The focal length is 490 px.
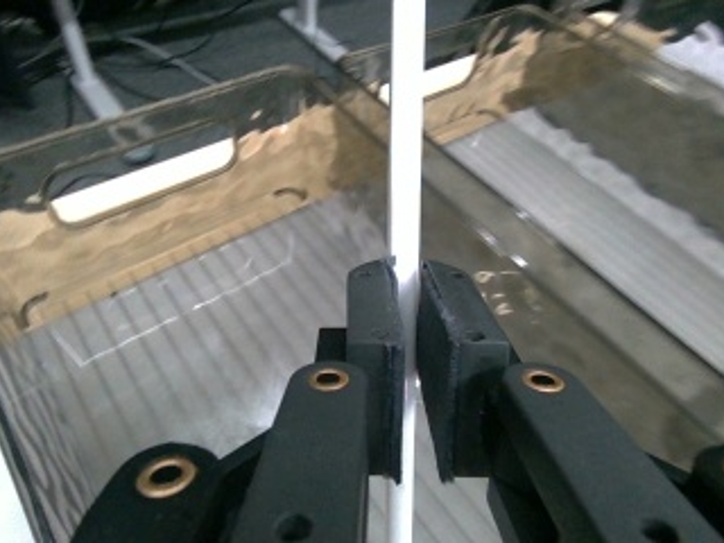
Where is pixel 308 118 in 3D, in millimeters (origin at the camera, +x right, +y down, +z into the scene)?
(-26, -75, 240)

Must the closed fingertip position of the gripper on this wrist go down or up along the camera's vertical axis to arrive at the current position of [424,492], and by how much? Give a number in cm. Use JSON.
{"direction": "down", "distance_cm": 7.9}

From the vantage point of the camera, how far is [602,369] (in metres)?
0.161

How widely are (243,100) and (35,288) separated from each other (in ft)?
0.404

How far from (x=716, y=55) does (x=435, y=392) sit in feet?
1.478

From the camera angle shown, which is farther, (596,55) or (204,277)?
(596,55)

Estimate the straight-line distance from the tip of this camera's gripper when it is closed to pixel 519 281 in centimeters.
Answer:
7.7

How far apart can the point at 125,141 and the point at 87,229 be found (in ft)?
0.144

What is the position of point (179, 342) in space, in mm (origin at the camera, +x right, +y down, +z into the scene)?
(-81, 32, 218)

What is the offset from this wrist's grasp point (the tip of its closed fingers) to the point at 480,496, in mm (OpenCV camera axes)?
(37, 81, 79)

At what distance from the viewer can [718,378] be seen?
5.95 inches

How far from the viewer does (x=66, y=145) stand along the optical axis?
0.187 metres

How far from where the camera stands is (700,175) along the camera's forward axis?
27.9cm

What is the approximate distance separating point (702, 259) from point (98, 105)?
142.3 cm

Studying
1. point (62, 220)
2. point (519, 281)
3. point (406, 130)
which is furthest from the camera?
point (62, 220)

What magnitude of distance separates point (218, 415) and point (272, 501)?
162 millimetres

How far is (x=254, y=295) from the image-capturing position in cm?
23.7

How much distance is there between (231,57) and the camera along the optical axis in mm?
1558

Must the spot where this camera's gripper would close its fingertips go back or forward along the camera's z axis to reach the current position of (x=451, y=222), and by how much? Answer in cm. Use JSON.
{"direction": "forward", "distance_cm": 7.7}

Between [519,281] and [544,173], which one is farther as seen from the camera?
[544,173]

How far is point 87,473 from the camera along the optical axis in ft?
0.600

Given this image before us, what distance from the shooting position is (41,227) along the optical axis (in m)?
0.199

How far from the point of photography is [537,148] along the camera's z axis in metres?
0.340

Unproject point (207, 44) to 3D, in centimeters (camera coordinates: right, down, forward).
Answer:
(-50.3, -73.8, 158.7)

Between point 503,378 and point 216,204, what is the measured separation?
0.672ft

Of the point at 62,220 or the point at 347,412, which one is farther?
the point at 62,220

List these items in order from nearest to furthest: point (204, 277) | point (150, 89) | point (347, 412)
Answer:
point (347, 412), point (204, 277), point (150, 89)
